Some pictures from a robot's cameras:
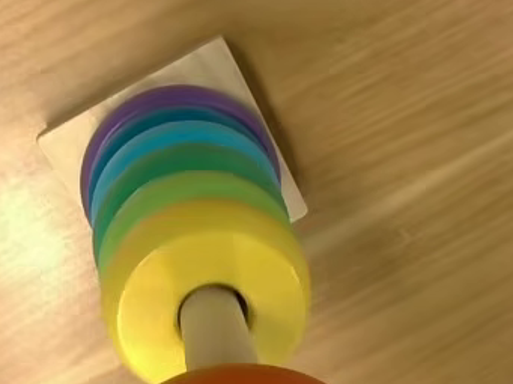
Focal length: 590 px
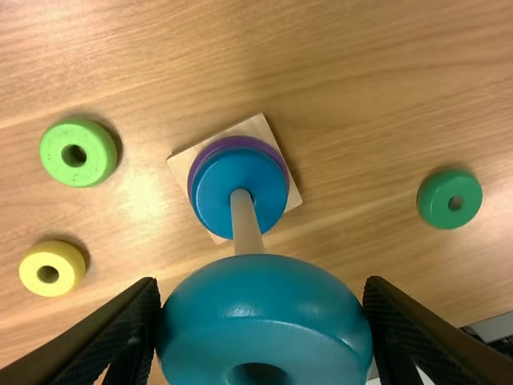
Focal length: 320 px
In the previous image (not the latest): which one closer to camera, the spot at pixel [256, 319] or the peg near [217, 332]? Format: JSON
{"estimate": "peg near [217, 332]"}

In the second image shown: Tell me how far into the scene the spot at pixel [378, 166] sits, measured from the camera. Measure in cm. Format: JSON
{"estimate_cm": 28.6}

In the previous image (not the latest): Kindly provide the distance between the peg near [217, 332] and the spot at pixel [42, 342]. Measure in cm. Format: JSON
{"estimate_cm": 19.1}

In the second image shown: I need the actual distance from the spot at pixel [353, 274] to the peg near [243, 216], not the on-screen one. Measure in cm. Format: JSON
{"estimate_cm": 19.5}

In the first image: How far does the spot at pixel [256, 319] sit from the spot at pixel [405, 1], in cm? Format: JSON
{"estimate_cm": 18.0}

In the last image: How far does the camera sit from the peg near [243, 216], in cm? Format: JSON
{"estimate_cm": 17.2}

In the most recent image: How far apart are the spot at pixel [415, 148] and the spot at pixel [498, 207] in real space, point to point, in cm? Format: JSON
{"estimate_cm": 12.0}

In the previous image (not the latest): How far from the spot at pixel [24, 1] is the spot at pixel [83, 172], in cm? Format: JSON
{"estimate_cm": 7.2}

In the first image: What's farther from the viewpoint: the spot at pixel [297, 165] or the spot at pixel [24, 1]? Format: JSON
{"estimate": "spot at pixel [297, 165]"}

